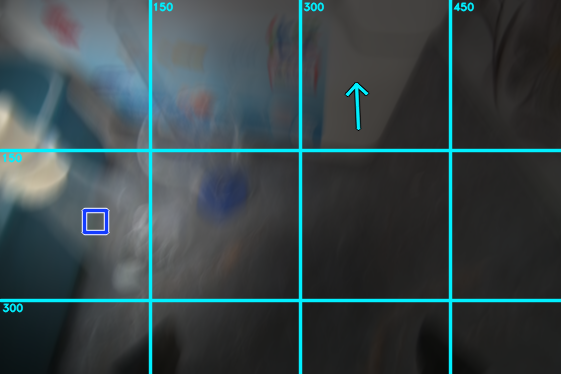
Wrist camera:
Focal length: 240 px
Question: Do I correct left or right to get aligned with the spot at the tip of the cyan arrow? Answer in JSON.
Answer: {"result": "right"}

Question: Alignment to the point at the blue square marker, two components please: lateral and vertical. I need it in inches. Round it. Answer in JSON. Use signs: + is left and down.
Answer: {"left_in": 4, "down_in": -1}

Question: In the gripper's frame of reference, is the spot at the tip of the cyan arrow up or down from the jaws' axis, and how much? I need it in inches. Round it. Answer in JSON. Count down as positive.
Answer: {"down_in": -3}

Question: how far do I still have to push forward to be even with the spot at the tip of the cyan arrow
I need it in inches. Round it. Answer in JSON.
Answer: {"result_in": 4}

